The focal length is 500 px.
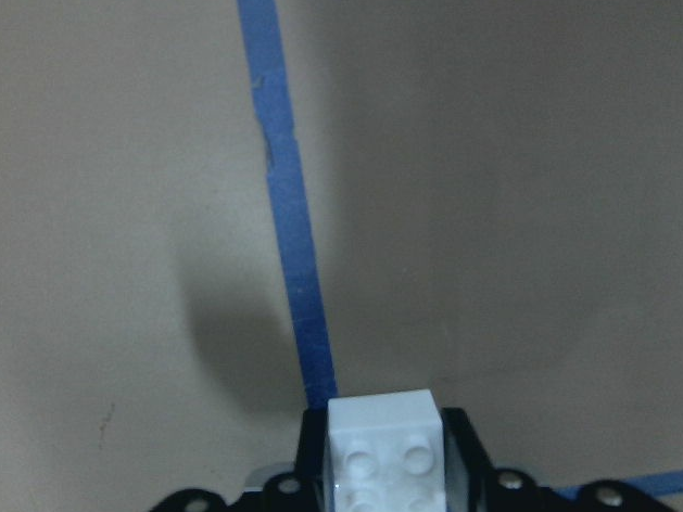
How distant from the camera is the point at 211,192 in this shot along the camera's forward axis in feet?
0.481

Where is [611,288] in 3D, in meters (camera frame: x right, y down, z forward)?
(0.083, 0.010, 0.154)

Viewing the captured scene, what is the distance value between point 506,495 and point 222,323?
9.2 centimetres

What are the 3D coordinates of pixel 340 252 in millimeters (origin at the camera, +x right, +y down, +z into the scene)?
(0, -1, 151)

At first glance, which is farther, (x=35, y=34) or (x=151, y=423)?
(x=151, y=423)

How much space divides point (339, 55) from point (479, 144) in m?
0.047

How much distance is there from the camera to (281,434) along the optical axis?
164 mm

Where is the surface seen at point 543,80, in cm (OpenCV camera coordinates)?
(5.7, -4.9, 14.1)

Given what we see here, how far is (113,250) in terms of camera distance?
0.493 ft

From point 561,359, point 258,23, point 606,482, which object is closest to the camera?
point 606,482

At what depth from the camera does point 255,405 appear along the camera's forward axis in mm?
162

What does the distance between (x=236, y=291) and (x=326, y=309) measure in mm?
28

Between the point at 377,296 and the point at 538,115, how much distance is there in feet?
0.229

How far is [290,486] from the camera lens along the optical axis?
11.2 cm

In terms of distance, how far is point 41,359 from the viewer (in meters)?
0.158

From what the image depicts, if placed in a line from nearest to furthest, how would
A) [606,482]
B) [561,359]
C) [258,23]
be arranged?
[606,482], [258,23], [561,359]

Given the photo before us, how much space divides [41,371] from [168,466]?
51mm

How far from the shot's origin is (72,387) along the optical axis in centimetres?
16.0

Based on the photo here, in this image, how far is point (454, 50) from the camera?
139 mm

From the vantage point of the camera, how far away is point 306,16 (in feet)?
0.449

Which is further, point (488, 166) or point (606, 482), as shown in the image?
point (488, 166)

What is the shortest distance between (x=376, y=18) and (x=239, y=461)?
0.142 metres

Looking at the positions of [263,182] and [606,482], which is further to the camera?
[263,182]
